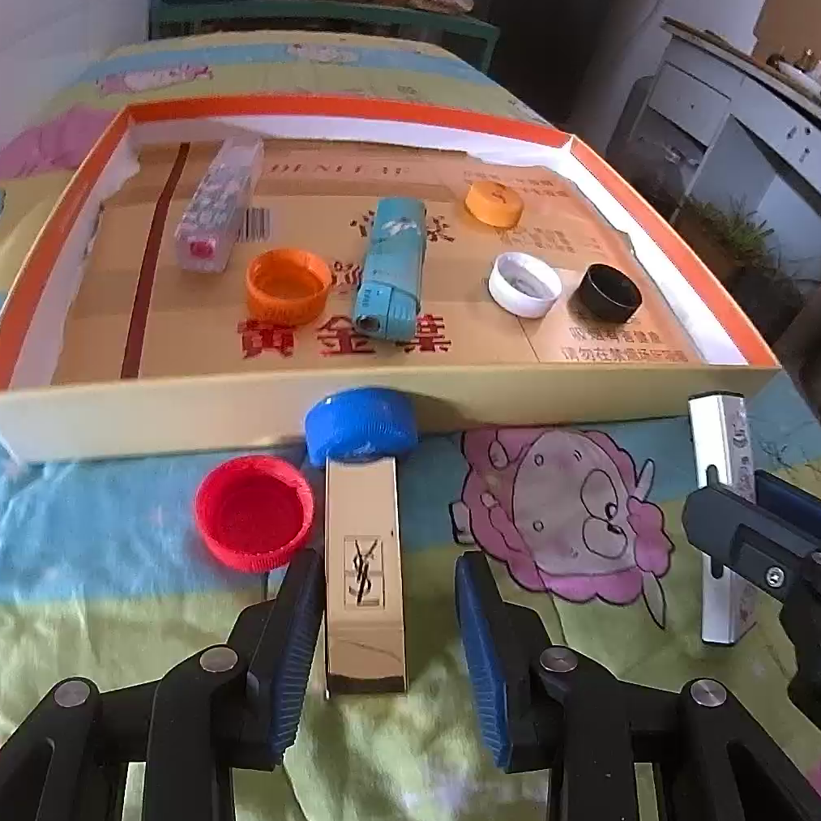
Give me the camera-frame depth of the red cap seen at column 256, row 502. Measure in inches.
About 5 inches.
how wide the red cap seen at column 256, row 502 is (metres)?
About 0.03 metres.
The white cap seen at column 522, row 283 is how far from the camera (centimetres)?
About 21 centimetres.
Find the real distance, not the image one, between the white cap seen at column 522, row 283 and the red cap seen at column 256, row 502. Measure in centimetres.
About 15 centimetres.
